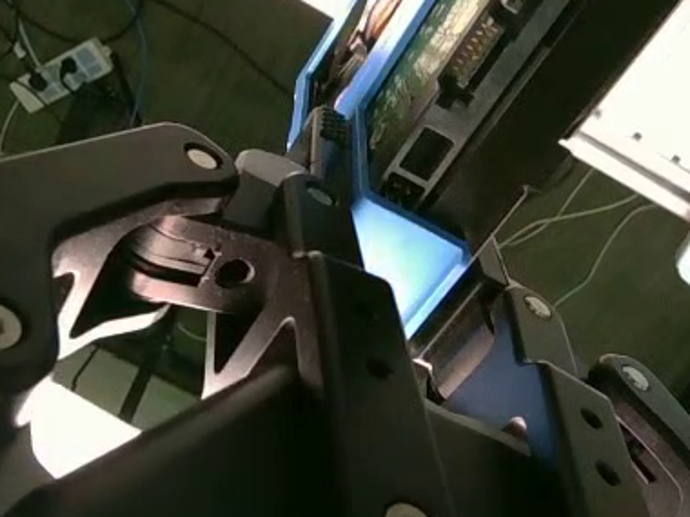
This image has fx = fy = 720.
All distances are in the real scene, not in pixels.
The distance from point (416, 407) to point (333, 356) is 0.011 meters.
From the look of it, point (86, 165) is 0.094 meters from the camera.
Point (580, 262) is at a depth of 1.639 meters.
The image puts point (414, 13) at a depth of 0.149 meters.
